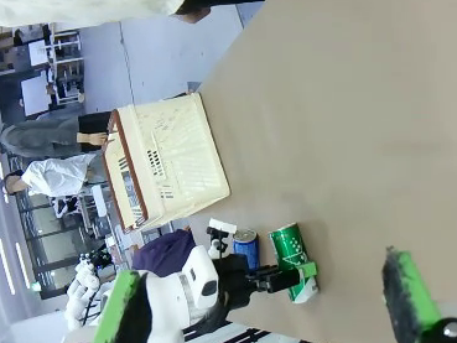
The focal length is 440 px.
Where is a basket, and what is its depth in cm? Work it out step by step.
Pixel: (167, 160)
Opposite edges: (144, 104), (180, 217)
Apparent size = sqrt((180 - 144)^2 + (217 - 104)^2) = 119 px
Actual size ≈ 26.6 cm
Depth = focal length * actual size / apparent size = 440 * 26.6 / 119 = 98.4 cm
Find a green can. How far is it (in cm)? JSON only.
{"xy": [291, 245], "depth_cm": 74.9}
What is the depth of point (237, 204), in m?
0.981
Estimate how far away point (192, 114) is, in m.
1.011
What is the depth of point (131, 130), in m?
0.944
